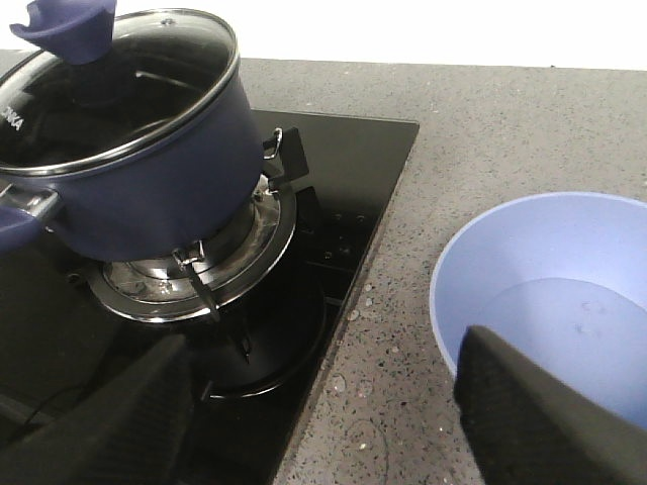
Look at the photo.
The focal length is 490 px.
To shove the blue knob toward the middle of the image, which side of it do you press on, left or right?
Answer:
left
If the robot turned its wrist camera as little as possible so that the blue knob just slipped out of view, would it turn right or left?
Answer:
right
